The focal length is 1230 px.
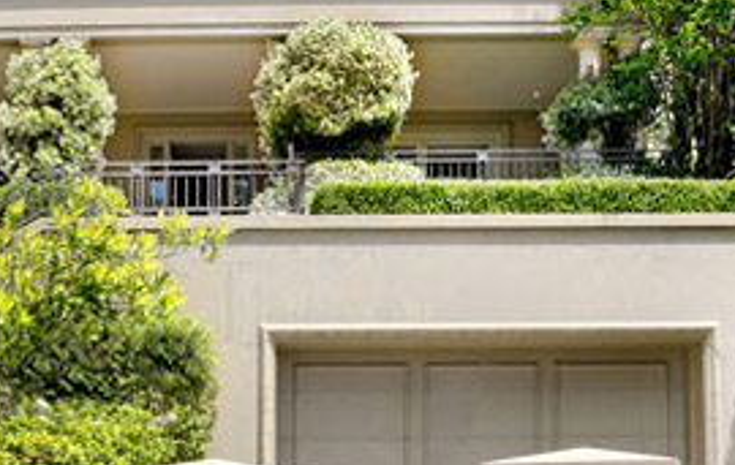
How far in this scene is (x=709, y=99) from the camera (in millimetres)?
18395

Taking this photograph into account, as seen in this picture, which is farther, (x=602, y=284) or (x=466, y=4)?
(x=466, y=4)

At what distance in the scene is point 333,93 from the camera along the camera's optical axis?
17590mm

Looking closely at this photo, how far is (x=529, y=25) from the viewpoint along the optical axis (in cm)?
1943

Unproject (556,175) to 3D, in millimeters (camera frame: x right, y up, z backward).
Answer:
(2841, 840, -19697)

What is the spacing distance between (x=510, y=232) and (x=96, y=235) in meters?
6.79

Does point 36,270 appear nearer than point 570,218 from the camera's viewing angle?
Yes

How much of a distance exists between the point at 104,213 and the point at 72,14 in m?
10.2

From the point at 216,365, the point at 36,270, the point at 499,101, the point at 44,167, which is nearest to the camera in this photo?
the point at 36,270

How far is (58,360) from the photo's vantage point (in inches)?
448

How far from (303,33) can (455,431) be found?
6.45m

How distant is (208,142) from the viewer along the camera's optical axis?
72.1ft

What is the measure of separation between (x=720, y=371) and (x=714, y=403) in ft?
1.26

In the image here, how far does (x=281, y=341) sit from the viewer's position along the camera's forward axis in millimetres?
14382

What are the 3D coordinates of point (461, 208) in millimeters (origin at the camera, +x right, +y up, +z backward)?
(1086, 273, -15064)

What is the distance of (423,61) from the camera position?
20321 millimetres

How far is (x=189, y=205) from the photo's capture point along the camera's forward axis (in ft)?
61.8

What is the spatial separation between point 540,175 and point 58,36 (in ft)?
26.0

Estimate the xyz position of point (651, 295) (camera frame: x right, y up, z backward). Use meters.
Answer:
(3.23, -0.75, -14.83)

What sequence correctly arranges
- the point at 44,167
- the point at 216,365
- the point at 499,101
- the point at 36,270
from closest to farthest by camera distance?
1. the point at 36,270
2. the point at 216,365
3. the point at 44,167
4. the point at 499,101

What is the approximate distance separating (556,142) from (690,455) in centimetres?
552

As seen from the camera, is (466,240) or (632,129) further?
(632,129)

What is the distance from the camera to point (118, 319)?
32.0ft
